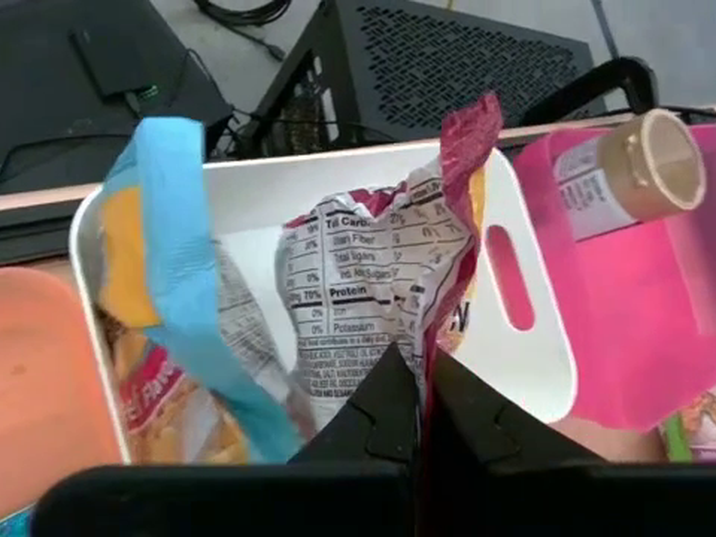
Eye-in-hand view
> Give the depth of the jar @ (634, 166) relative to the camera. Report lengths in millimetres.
251 mm from the camera.
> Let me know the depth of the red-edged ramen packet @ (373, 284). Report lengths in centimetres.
Roughly 10.9 cm from the viewpoint.
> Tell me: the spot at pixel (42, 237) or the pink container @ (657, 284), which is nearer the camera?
The spot at pixel (42, 237) is in front.
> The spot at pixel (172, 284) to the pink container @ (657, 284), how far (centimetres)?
Somewhere around 44.7 cm.
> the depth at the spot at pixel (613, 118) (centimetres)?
The spot at pixel (613, 118) sits about 43.0 cm away.
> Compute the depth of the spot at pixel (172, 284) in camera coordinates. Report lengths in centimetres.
I'd estimate 10.4 cm.
